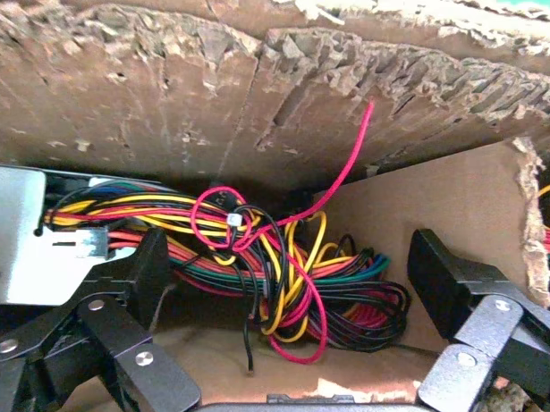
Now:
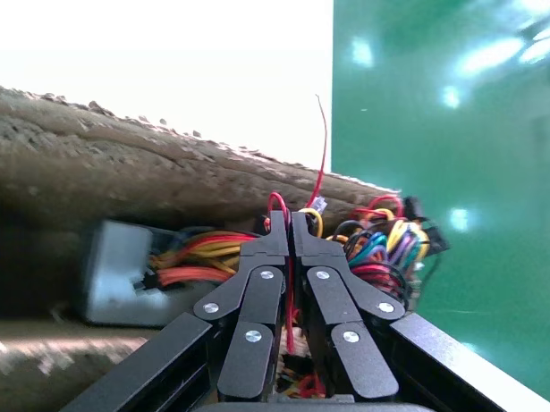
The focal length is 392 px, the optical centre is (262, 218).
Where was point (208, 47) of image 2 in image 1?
out of view
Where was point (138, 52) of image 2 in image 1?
out of view
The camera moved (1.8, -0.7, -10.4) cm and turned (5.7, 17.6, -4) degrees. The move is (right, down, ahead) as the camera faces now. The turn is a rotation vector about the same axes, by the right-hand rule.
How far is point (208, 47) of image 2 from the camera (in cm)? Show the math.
In image 1: out of view, so can't triangulate
Depth by eye ≈ 53.6 cm
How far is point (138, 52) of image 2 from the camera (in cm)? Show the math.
In image 1: out of view, so can't triangulate
Depth by eye ≈ 48.4 cm
